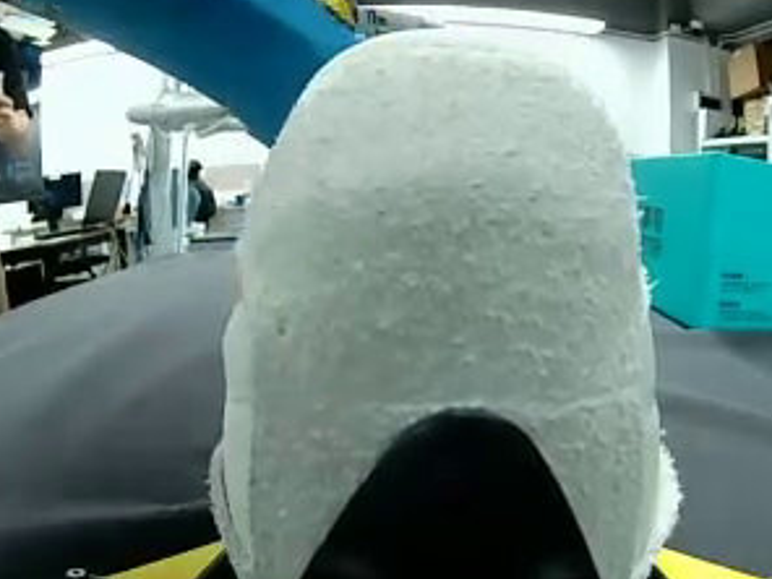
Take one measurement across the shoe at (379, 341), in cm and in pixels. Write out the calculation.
Physical size ≈ 6.4 cm
Edge pixels: (224, 333), (654, 356)
Apparent size = √((654 − 224)² + (356 − 333)²) = 431 px
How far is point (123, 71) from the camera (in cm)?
403.4
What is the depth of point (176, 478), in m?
0.180
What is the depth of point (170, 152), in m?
1.855
